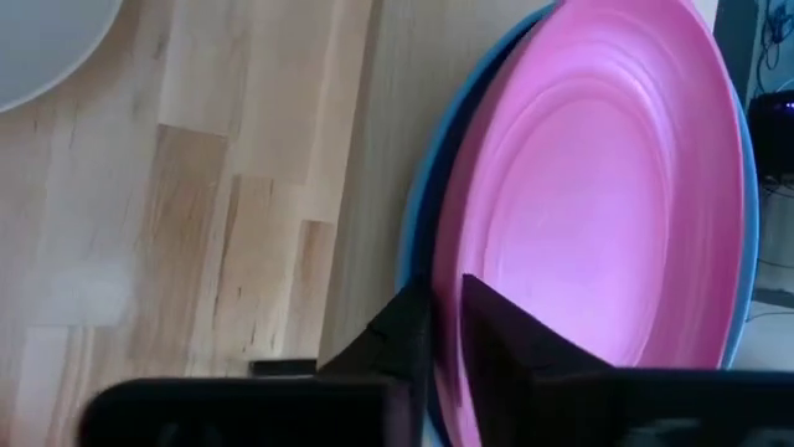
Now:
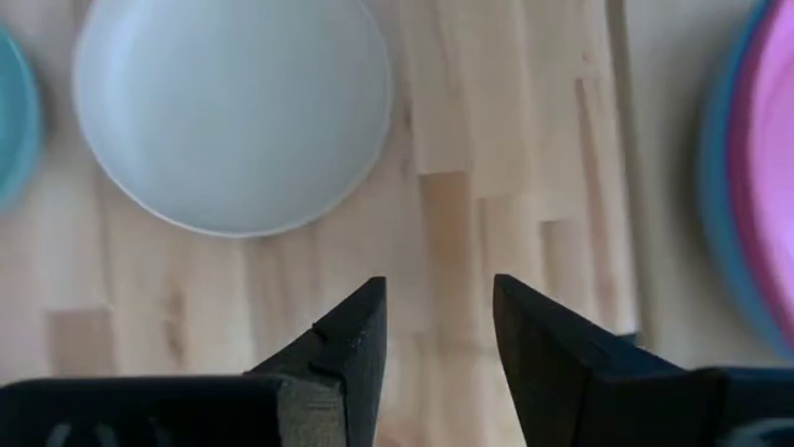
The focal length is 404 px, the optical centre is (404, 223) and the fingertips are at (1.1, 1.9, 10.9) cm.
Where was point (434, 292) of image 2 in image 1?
[144, 275]
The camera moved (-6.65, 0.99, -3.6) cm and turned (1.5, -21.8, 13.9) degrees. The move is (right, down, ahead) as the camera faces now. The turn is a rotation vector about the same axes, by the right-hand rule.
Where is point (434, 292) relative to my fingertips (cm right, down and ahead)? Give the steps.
In image 1: (144, 275)
Lens distortion: small
With the camera's turn undone = (144, 275) rotated by (-1.5, 21.8, -13.9) degrees = (341, 314)
Shift in x = 341 − 434 = -93 px
Pixels from centre = 341 − 404 = -63 px
Depth = (focal length × move right − pixels from centre × move ahead) / shift = (404 × (-6.65) − (-63) × (-3.6)) / (-93) = (-2686.6 − 226.8) / (-93) = -2913.4 / (-93) = 31.3 cm
Right of the camera = (x − centre x) × depth / focal length = (434 − 404) × 31.3 / 404 = 2.3 cm
Down from the camera = (y − centre y) × depth / focal length = (292 − 223) × 31.3 / 404 = 5.3 cm
From the fingertips = (right, down, depth) − fingertips = (2.3, 5.3, 31.3) − (1.1, 1.9, 10.9) = (1.2, 3.4, 20.4) cm
Would the fingertips close on that exact spot? no
